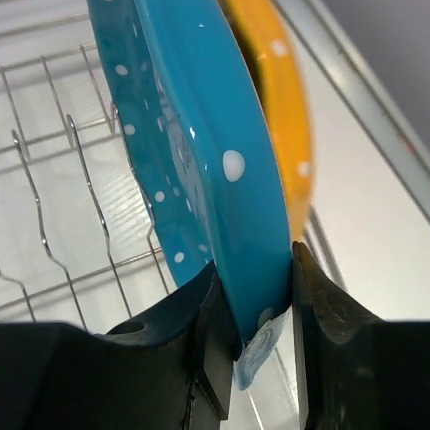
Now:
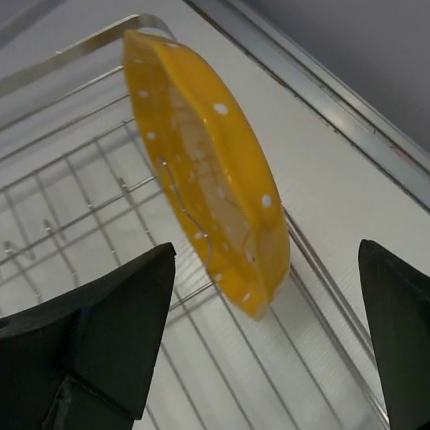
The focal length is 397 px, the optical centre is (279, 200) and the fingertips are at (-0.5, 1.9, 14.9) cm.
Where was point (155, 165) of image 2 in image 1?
[115, 106]
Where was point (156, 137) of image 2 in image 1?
[127, 73]
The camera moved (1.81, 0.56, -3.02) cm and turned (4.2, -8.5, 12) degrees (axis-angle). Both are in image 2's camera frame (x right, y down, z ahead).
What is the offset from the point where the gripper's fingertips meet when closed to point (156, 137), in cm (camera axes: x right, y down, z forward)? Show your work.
In image 1: (127, 73)
Lens distortion: too large to triangulate
Depth ≈ 30.6 cm
Right of the camera = (x − centre x) × depth / focal length = (156 − 279) × 30.6 / 397 = -9.5 cm
Down from the camera = (y − centre y) × depth / focal length = (137 − 200) × 30.6 / 397 = -4.9 cm
Offset = (right, down, depth) − fingertips = (-9.5, -4.9, 30.6) − (-0.5, 1.9, 14.9) = (-9.0, -6.8, 15.7) cm
Between the fingers? no
